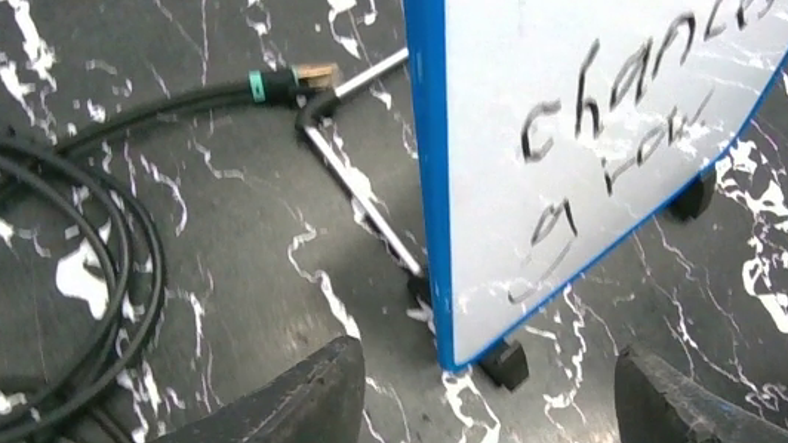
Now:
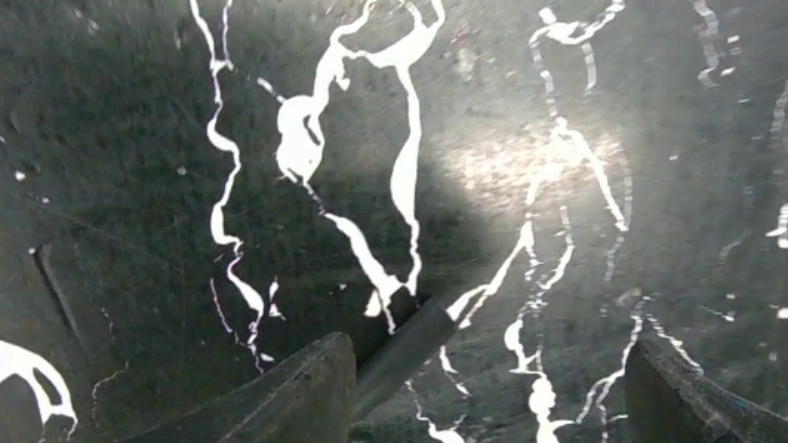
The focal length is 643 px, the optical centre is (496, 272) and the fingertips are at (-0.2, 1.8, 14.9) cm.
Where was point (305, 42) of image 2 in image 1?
out of view
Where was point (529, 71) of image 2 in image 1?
[550, 428]
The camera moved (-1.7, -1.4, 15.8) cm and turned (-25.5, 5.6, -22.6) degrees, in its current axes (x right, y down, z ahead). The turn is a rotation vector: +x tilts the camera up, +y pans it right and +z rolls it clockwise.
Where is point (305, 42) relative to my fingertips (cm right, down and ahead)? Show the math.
Match in image 1: out of view, so can't triangulate
Estimated depth ≈ 15.0 cm
Right of the camera = (x - centre x) * depth / focal length = (305 - 496) * 15.0 / 643 = -4.5 cm
Down from the camera = (y - centre y) * depth / focal length = (42 - 272) * 15.0 / 643 = -5.4 cm
From the fingertips = (right, down, depth) - fingertips = (-4.5, -5.4, 15.0) - (-0.2, 1.8, 14.9) = (-4.3, -7.2, 0.1) cm
Between the fingers? no
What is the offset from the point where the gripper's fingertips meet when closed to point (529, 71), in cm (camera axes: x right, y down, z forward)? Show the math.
Match in image 1: (550, 428)
Lens distortion: small
With the camera's turn undone = (550, 428) rotated by (25.5, -5.6, 22.6) degrees = (480, 140)
Disparity in y = 140 - 71 = 69 px
Pixels from centre = 140 - 272 = -132 px
Depth = (focal length * move down - pixels from centre * move ahead) / disparity = (643 * (-1.4) - (-132) * 15.8) / 69 = (-900.2 - (-2085.6)) / 69 = 1185.4 / 69 = 17.2 cm
Right of the camera = (x - centre x) * depth / focal length = (529 - 496) * 17.2 / 643 = 0.9 cm
Down from the camera = (y - centre y) * depth / focal length = (71 - 272) * 17.2 / 643 = -5.4 cm
From the fingertips = (right, down, depth) - fingertips = (0.9, -5.4, 17.2) - (-0.2, 1.8, 14.9) = (1.1, -7.2, 2.3) cm
Between the fingers? no
